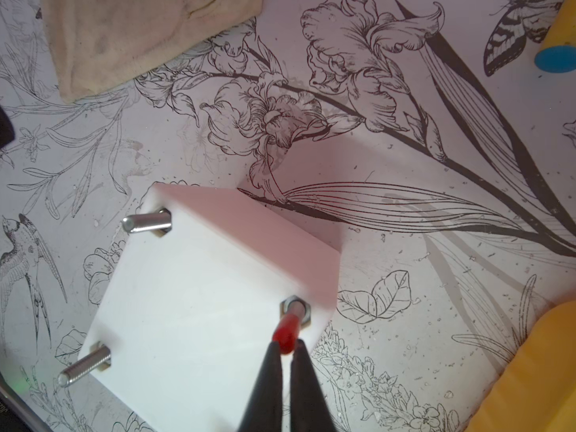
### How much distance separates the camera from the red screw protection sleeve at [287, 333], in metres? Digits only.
0.100

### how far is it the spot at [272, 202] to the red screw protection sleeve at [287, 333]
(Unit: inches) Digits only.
5.8

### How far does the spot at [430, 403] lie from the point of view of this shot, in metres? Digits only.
0.218

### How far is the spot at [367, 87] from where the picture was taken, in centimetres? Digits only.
21.4

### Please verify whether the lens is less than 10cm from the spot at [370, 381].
No

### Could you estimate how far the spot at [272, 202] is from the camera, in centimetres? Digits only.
23.6

